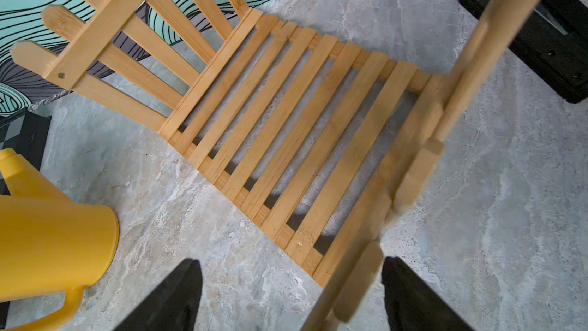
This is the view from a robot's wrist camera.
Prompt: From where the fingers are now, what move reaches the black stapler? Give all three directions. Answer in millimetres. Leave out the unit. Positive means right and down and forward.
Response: (+231, -63, +149)

